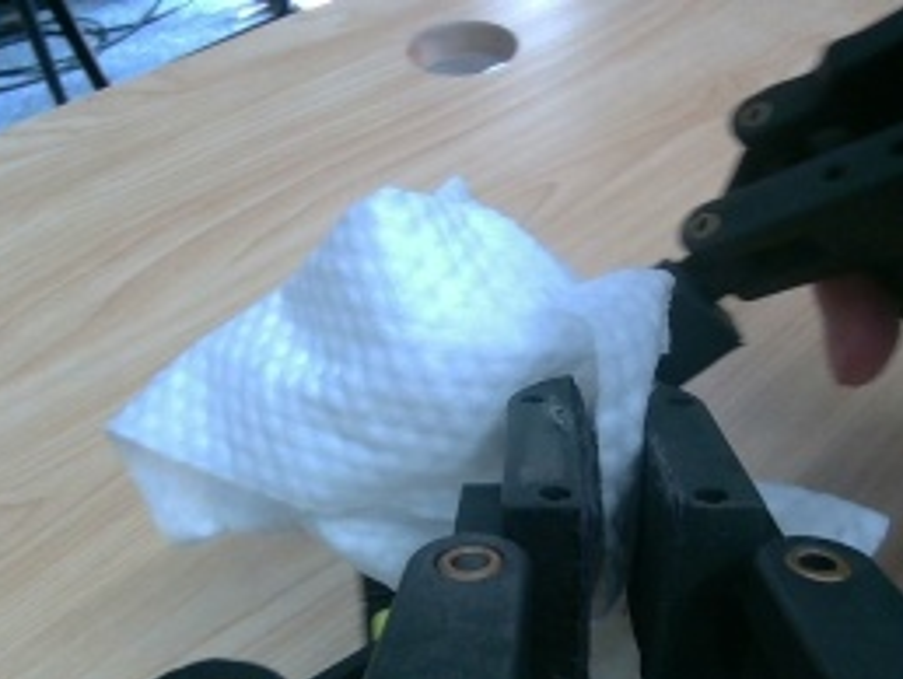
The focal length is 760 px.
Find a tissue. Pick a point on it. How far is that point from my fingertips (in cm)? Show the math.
Where the fingertips would meet: at (597, 464), depth ≈ 11.2 cm
Tissue: at (320, 421), depth ≈ 10.4 cm
Ahead = object depth - fingertip depth = 10.4 - 11.2 = -0.8 cm
Right of the fingertips ≈ -3.9 cm
Down from the fingertips ≈ -0.6 cm
Distance = sqrt(ahead^2 + right^2 + down^2) = sqrt((-0.8)^2 + (-3.9)^2 + (-0.6)^2) = 4.0 cm
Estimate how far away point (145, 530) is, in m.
0.193
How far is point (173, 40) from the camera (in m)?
1.586
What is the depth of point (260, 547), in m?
0.189
